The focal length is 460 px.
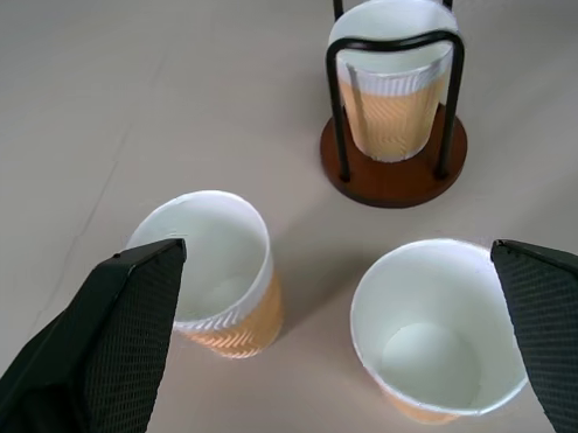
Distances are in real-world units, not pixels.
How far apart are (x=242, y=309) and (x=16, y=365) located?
0.150 m

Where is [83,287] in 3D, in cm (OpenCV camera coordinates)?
(-3.3, 1.1, 7.3)

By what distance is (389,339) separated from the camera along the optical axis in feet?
0.853

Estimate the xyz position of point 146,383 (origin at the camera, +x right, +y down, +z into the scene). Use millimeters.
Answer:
(-25, 30, 81)

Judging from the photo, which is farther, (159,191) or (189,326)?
(159,191)

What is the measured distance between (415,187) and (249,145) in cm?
13.5

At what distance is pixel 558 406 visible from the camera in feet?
0.260

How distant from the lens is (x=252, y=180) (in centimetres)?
35.1

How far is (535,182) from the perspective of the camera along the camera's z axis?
308 millimetres

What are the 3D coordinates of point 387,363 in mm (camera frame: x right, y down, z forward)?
(55, 82, 256)

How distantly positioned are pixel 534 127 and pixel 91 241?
13.31 inches

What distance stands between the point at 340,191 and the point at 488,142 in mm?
113

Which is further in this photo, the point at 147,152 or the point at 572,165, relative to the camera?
the point at 147,152

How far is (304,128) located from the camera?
367 millimetres

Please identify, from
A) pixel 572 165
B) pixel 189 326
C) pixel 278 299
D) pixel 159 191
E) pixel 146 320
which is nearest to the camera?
pixel 146 320

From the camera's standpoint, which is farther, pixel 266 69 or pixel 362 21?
pixel 266 69

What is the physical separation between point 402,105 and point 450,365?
14.9 cm

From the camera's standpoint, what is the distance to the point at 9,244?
36.2 cm

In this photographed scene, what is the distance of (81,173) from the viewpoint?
0.388 metres

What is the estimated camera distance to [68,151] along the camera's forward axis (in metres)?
0.405

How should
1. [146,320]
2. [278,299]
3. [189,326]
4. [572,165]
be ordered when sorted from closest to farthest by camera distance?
[146,320], [189,326], [278,299], [572,165]

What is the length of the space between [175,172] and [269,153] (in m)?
0.077

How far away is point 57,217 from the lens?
367mm
